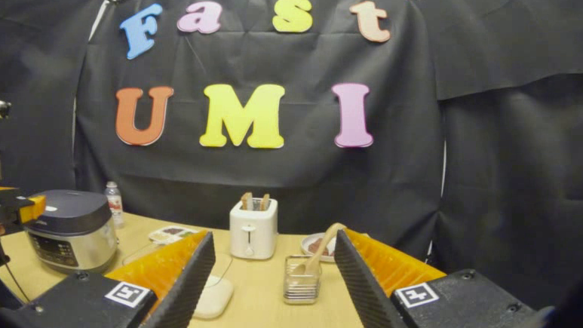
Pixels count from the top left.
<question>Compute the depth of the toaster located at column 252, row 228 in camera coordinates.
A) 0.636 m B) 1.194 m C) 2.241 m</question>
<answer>A</answer>
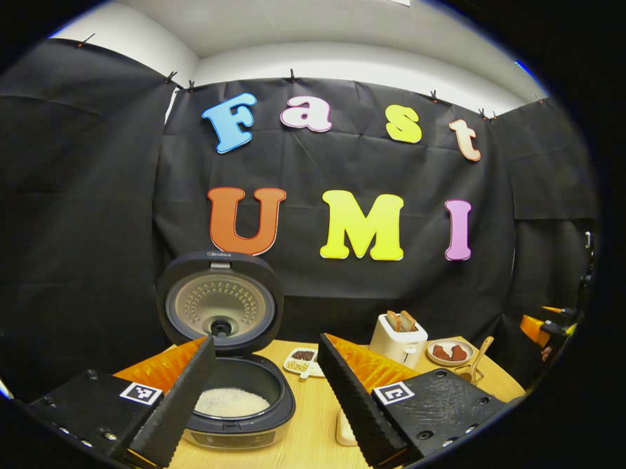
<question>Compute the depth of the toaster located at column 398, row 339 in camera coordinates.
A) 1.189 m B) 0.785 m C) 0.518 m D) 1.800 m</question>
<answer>C</answer>
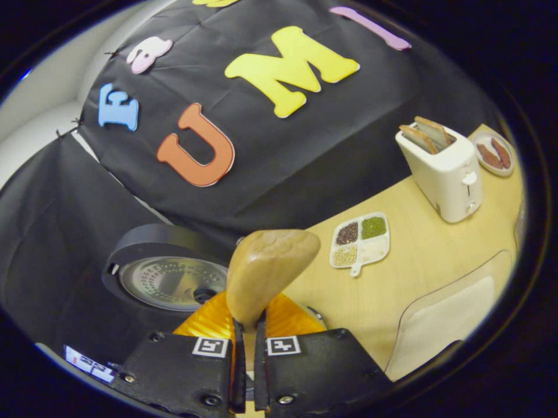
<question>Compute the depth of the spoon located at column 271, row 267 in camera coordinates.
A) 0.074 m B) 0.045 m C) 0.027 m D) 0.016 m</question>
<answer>A</answer>
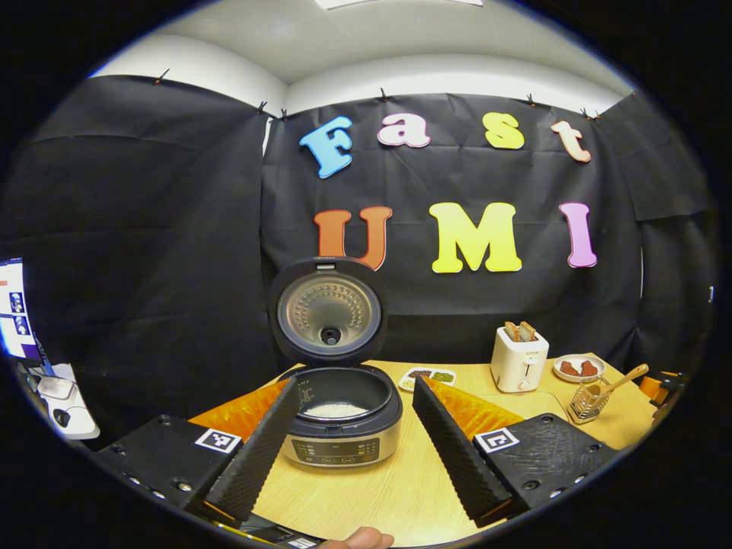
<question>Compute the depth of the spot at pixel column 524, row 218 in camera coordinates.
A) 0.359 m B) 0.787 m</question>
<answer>B</answer>
